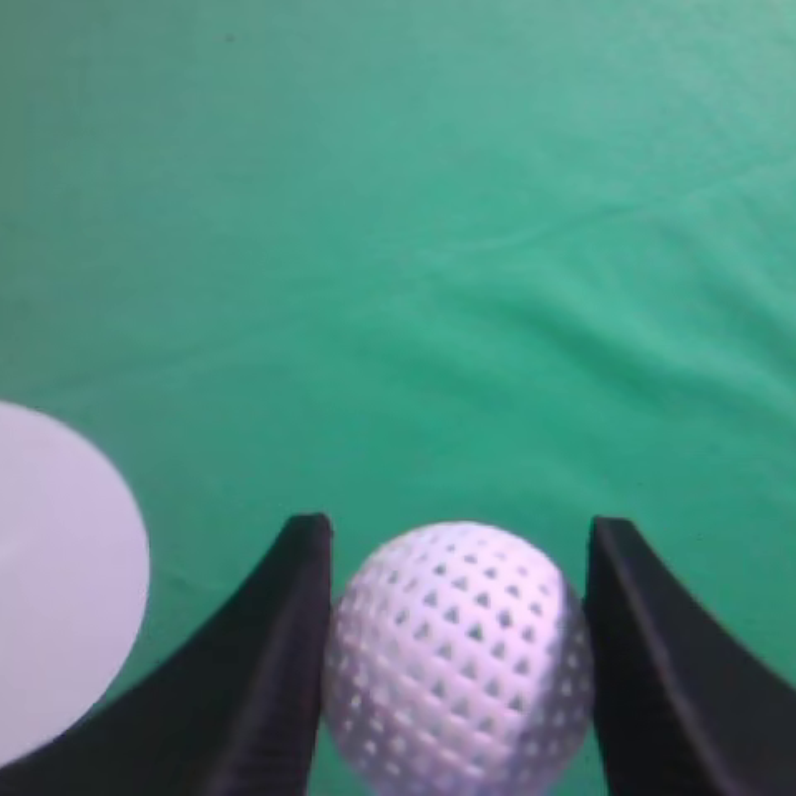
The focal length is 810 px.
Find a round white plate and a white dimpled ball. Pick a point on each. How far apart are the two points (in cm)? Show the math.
Round white plate: pixel (12, 591), depth ≈ 26.1 cm
White dimpled ball: pixel (461, 670), depth ≈ 9.6 cm
Gap across the image ≈ 14.5 cm
Depth gap = 26.1 - 9.6 = 16.5 cm
Total distance = sqrt(gap across the image^2 + depth gap^2) = sqrt(14.5^2 + 16.5^2) = 22.0 cm
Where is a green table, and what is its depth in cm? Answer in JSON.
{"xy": [553, 282], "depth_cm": 30.4}
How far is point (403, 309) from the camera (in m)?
0.30
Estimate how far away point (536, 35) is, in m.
0.32
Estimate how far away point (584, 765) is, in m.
0.28
